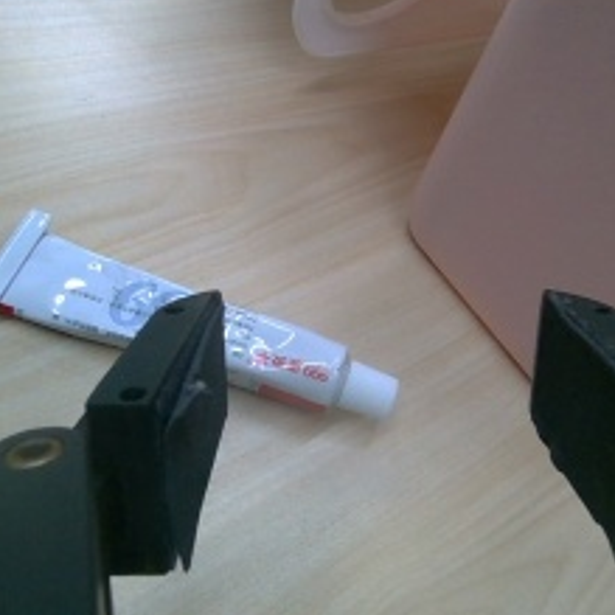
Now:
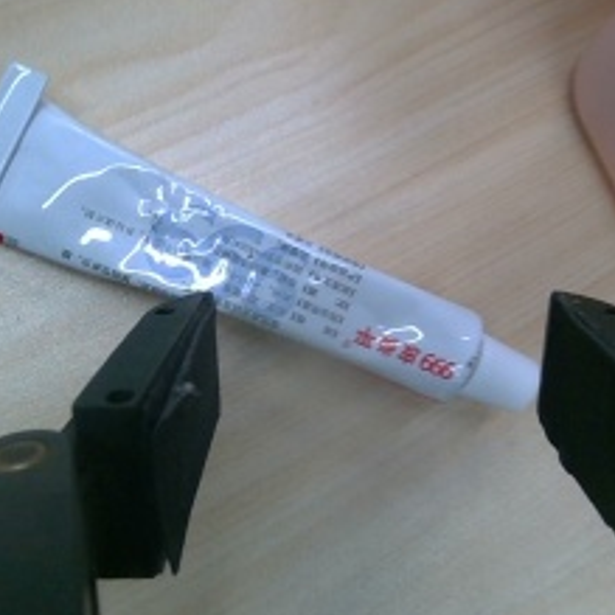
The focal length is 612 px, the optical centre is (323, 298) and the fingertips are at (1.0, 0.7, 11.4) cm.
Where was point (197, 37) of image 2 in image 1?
[150, 205]
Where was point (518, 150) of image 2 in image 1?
[376, 263]
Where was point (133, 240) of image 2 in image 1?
[102, 305]
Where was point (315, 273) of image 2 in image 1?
[227, 320]
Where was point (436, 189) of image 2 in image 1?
[319, 287]
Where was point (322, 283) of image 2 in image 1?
[232, 326]
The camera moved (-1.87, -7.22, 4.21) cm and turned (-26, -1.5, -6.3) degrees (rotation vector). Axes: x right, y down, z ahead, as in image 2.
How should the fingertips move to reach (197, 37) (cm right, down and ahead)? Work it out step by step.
Same point in image 1: (150, 205)
Lens distortion: small
Without the rotation = (150, 205) rotated by (26, 1.5, 6.3) degrees = (164, -146)
Shift in y = -146 - 37 = -183 px
Pixels from centre = -146 - 298 = -444 px
Depth = (focal length * move down - pixels from centre * move ahead) / shift = (612 * (-7.22) - (-444) * 4.21) / (-183) = (-4418.64 - (-1869.24)) / (-183) = -2549.4 / (-183) = 13.9 cm
Right of the camera = (x - centre x) * depth / focal length = (197 - 323) * 13.9 / 612 = -2.9 cm
Down from the camera = (y - centre y) * depth / focal length = (37 - 298) * 13.9 / 612 = -5.9 cm
From the fingertips = (right, down, depth) - fingertips = (-2.9, -5.9, 13.9) - (1.0, 0.7, 11.4) = (-3.9, -6.6, 2.5) cm
Between the fingers? no
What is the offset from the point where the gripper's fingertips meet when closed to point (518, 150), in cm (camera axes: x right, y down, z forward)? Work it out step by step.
Same point in image 1: (376, 263)
Lens distortion: small
Without the rotation = (376, 263) rotated by (26, 1.5, 6.3) degrees = (422, -37)
Shift in y = -37 - 150 = -187 px
Pixels from centre = -37 - 298 = -335 px
Depth = (focal length * move down - pixels from centre * move ahead) / shift = (612 * (-7.22) - (-335) * 4.21) / (-187) = (-4418.64 - (-1410.35)) / (-187) = -3008.29 / (-187) = 16.1 cm
Right of the camera = (x - centre x) * depth / focal length = (518 - 323) * 16.1 / 612 = 5.1 cm
Down from the camera = (y - centre y) * depth / focal length = (150 - 298) * 16.1 / 612 = -3.9 cm
From the fingertips = (right, down, depth) - fingertips = (5.1, -3.9, 16.1) - (1.0, 0.7, 11.4) = (4.1, -4.6, 4.7) cm
Between the fingers? no
